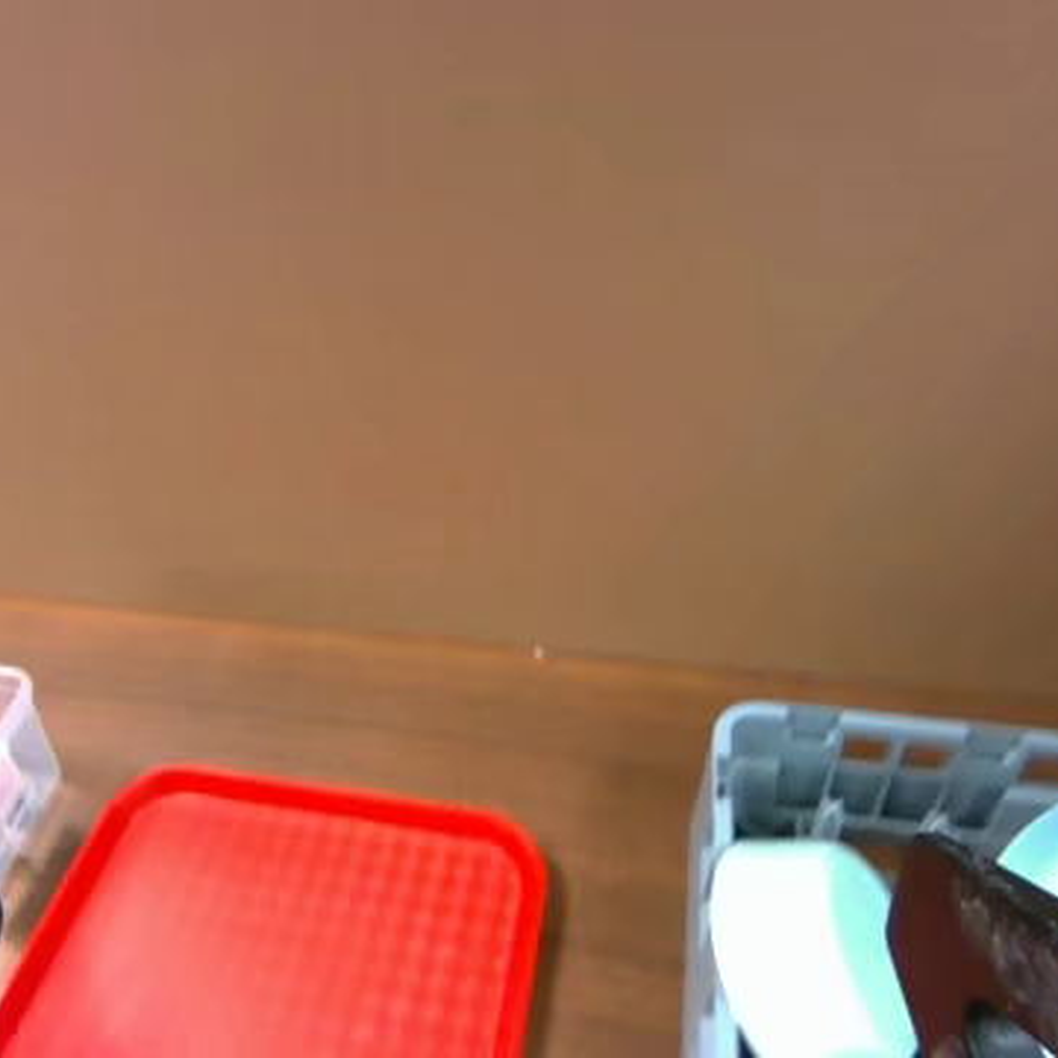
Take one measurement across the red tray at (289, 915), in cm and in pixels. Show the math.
Physical size ≈ 30.2 cm
Edge pixels: (48, 912), (542, 912)
Size in pixels = 542 - 48 = 494 px
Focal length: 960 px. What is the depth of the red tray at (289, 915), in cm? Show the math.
Depth = focal length * physical size / size in pixels = 960 * 30.2 / 494 = 58.7 cm
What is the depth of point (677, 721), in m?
0.667
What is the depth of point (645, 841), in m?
0.599
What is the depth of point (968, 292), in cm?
49.3
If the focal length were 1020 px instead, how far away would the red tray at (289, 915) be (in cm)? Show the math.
Depth = focal length * physical size / size in pixels = 1020 * 30.2 / 494 = 62.4 cm
